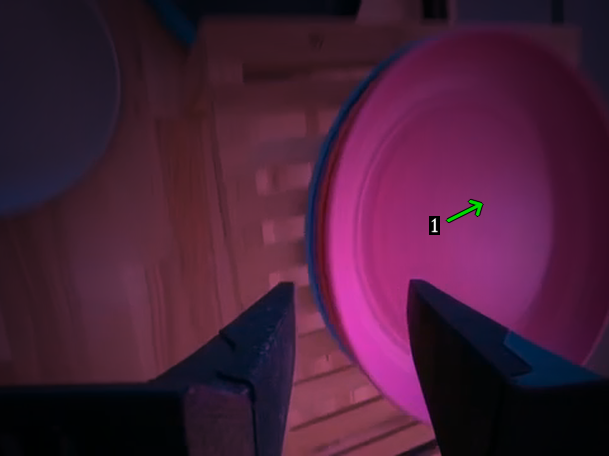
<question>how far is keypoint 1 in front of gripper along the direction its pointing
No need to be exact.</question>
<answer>10 cm</answer>
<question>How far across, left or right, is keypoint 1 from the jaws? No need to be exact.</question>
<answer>7 cm to the right</answer>
